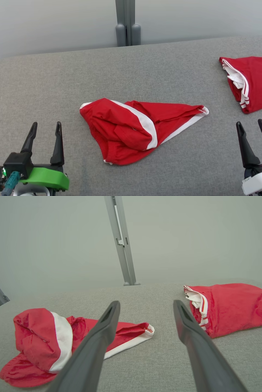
pixel [116, 348] z-depth ... 27.0 cm.
pixel [171, 367] distance to camera ... 22.5 cm.
estimated 3D distance, pixel [102, 228] to pixel [171, 367] ... 70.8 cm.
range to pixel [233, 204] ... 54.0 cm.
pixel [205, 370] camera range ... 5.7 cm.
